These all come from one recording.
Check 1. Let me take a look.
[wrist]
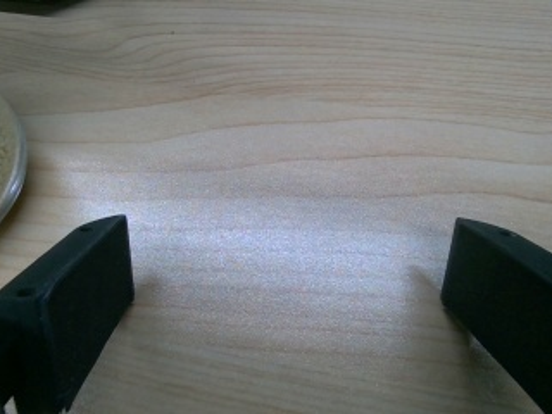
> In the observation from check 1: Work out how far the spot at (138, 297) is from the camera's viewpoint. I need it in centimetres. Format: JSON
{"result_cm": 6}
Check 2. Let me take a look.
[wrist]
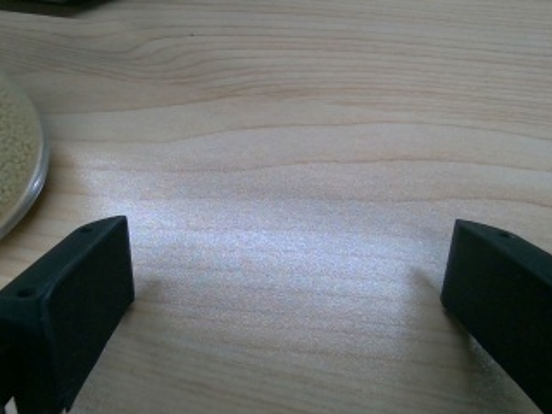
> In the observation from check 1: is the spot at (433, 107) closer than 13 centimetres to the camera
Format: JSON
{"result": true}
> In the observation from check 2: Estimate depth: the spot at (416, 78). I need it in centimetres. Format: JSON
{"result_cm": 8}
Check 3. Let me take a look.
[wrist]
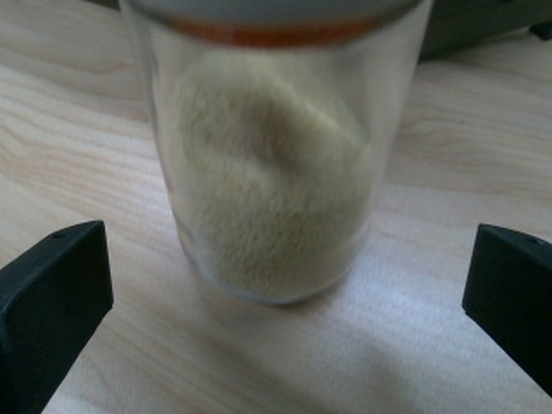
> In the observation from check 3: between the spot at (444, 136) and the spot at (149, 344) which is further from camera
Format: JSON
{"result": "spot at (444, 136)"}
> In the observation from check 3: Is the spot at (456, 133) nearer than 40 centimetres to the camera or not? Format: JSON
{"result": true}
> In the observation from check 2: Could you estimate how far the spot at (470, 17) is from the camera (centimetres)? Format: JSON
{"result_cm": 9}
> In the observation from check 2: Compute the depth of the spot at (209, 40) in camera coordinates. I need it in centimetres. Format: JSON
{"result_cm": 9}
